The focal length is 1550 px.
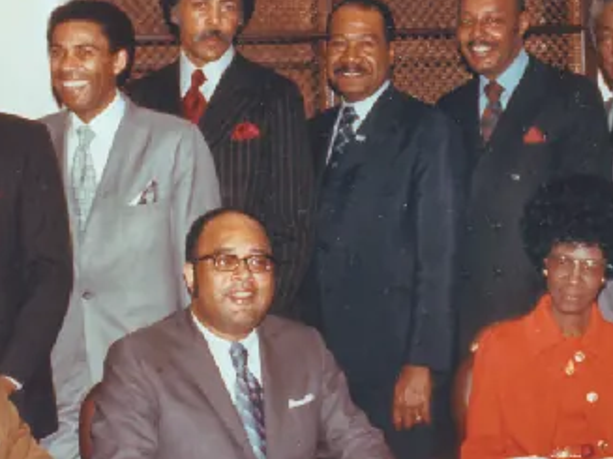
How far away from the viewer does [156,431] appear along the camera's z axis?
325cm

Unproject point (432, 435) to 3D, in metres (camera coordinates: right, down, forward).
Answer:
(0.33, 0.54, 4.07)

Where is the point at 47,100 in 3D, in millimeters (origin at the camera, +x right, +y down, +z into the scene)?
(-884, -443, 5310)

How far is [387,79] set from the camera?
166 inches

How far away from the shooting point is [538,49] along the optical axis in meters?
5.13

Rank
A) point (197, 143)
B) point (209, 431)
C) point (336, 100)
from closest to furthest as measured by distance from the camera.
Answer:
1. point (209, 431)
2. point (197, 143)
3. point (336, 100)

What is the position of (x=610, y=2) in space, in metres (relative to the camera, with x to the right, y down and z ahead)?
(0.87, -0.65, 4.35)

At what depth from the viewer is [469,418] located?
3450 mm

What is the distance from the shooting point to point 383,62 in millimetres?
4155

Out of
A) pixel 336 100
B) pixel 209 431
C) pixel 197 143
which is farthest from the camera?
pixel 336 100

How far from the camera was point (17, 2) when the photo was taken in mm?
5266

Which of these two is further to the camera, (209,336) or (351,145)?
(351,145)

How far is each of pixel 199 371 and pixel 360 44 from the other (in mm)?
1198

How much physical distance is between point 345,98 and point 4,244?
1008mm

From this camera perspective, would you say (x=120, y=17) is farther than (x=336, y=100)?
No

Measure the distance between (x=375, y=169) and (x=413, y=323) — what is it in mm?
418

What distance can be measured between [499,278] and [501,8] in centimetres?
74

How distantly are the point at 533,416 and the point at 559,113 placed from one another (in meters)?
1.03

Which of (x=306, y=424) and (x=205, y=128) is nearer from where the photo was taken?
(x=306, y=424)

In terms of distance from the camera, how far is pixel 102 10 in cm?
402

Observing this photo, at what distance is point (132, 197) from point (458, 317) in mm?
938

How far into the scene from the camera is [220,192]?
4.06 m

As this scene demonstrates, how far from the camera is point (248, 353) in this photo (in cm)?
337
